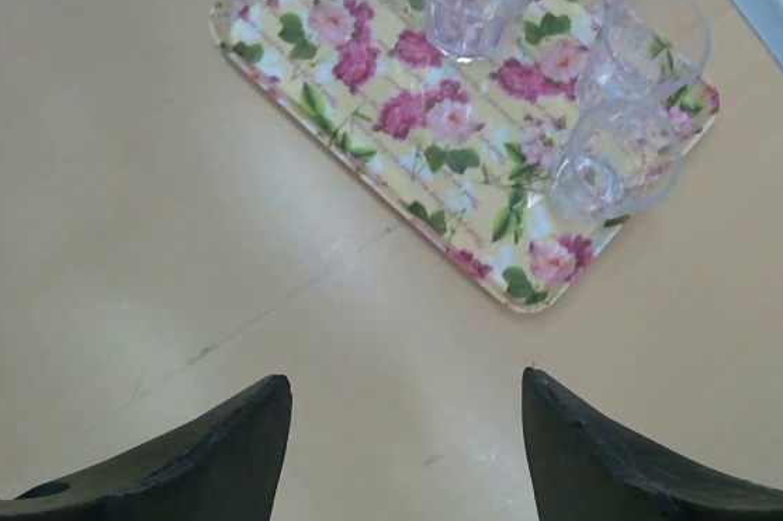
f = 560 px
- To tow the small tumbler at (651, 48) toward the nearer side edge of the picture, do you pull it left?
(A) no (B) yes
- (A)
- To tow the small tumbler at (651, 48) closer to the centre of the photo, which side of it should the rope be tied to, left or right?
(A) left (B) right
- (A)
